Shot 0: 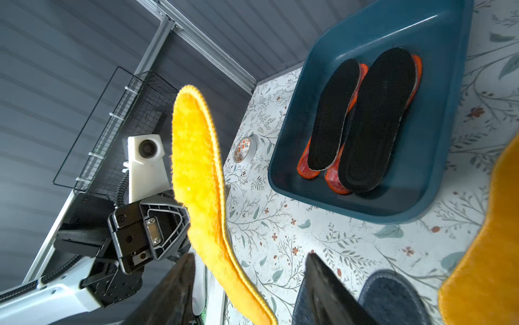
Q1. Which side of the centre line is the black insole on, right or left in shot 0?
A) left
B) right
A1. B

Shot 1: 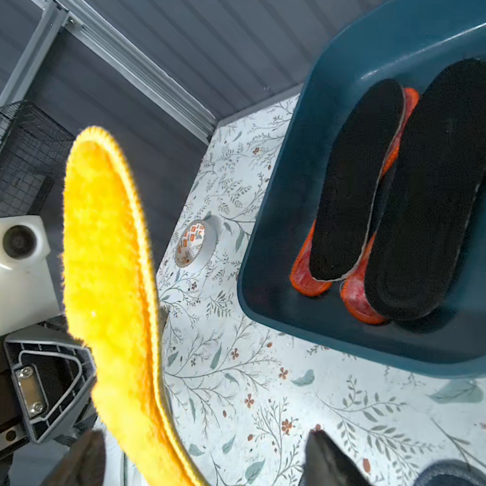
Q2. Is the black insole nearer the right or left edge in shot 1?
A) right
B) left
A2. A

